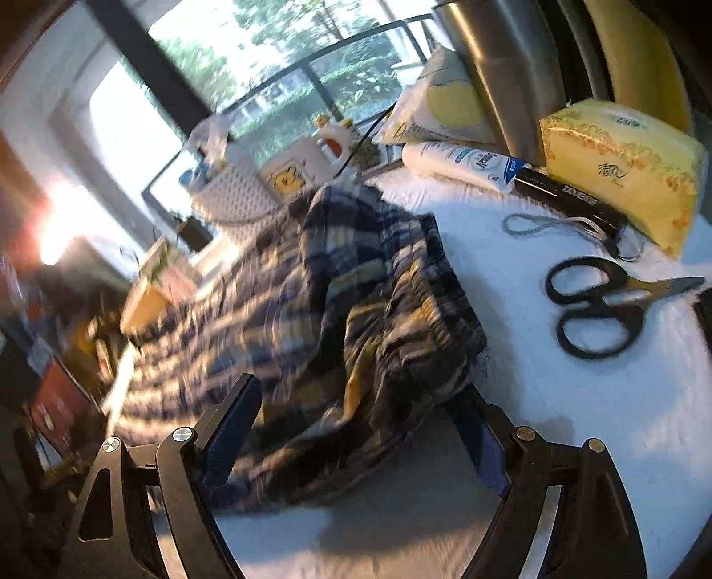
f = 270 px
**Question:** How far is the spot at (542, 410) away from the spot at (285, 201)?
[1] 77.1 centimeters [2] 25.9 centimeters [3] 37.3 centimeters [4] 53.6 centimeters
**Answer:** [3]

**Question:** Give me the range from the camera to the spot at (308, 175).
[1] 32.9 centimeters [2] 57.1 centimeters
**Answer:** [1]

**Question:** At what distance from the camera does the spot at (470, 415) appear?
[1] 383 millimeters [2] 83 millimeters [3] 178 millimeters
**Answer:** [2]

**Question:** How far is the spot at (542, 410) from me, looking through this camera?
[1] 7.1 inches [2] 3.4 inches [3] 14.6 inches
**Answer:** [2]

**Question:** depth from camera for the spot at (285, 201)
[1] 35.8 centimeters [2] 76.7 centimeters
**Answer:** [1]

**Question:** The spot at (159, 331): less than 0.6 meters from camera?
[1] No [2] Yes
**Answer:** [2]

